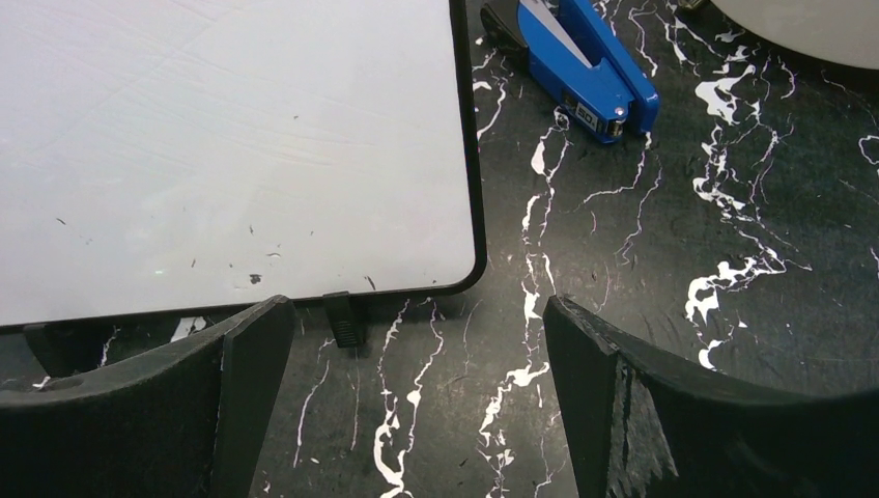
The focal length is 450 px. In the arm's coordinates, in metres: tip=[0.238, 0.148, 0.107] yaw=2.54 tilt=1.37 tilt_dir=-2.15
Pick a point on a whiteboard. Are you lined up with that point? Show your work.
Whiteboard: pixel (236, 168)
Spot straight below the gripper: (446, 374)
Gap right in the image ≈ -0.082 m
Gap up in the image ≈ 0.072 m
Image right, in the arm's axes = (cos(yaw), sin(yaw)) = (cos(2.54), sin(2.54)) = (-0.824, 0.566)
Image up, in the arm's axes = (-sin(yaw), cos(yaw)) = (-0.566, -0.824)
Move = gap right × image right + gap up × image up = -0.082 × (-0.824, 0.566) + 0.072 × (-0.566, -0.824) = (0.027, -0.106) m
Goal = tip + move = (0.238, 0.148) + (0.027, -0.106) = (0.265, 0.042) m
Distance to move = √(0.027² + (-0.106)²) = 0.109 m
Lined up (within 0.02 m)? 0.109 ≥ 0.02, so no
